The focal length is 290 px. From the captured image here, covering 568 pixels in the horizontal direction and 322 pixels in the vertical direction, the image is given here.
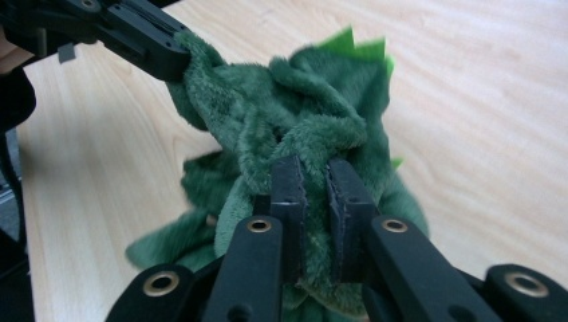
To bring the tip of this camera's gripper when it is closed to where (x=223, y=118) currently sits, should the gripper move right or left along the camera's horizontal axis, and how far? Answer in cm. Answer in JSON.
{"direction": "left", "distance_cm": 3.5}

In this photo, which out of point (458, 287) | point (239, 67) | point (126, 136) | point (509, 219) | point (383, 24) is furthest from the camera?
point (383, 24)

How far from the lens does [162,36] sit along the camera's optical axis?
0.461 ft

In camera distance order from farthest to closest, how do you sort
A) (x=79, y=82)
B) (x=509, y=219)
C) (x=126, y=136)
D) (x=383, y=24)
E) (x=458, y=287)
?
(x=79, y=82) > (x=383, y=24) > (x=126, y=136) > (x=509, y=219) > (x=458, y=287)

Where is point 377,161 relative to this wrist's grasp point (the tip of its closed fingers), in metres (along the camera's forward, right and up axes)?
(0.003, 0.028, 0.006)

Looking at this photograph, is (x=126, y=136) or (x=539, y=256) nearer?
(x=539, y=256)

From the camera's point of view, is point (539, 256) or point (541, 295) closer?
point (541, 295)

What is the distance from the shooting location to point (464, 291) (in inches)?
1.91

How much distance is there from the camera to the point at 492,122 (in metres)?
0.216

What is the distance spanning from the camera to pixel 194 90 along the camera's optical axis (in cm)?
13.4

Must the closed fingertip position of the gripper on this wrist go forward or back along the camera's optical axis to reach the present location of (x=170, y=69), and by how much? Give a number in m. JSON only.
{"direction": "forward", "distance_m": 0.031}

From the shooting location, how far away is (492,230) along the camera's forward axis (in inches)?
6.60

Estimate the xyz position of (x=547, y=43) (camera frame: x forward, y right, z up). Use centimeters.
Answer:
(26.4, 24.0, 10.6)

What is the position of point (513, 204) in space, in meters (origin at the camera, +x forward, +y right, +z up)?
(0.175, 0.140, -0.027)

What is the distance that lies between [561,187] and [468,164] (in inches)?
2.01

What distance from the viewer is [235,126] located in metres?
0.122

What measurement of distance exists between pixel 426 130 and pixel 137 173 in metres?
0.234

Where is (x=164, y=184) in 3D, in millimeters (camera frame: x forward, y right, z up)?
(229, -94, -19)

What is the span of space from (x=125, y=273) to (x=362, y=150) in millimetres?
170

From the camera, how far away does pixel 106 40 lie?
0.139m

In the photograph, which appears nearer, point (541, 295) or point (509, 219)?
point (541, 295)

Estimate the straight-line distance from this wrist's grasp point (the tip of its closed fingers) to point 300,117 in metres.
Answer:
0.023

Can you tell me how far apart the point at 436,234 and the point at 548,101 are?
0.499 ft

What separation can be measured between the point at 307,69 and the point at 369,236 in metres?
0.075

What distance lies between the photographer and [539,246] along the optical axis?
6.25 inches

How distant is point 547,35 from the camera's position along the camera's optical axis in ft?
0.890

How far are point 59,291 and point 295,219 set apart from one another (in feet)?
0.648
